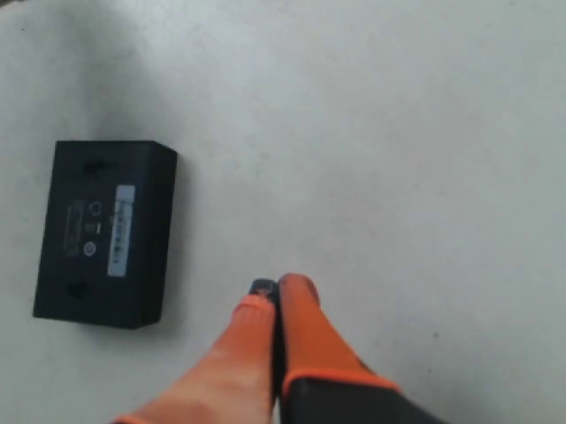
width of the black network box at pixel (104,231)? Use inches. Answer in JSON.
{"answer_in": 2.3}
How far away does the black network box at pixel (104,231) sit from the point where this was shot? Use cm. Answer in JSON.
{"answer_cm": 19.5}
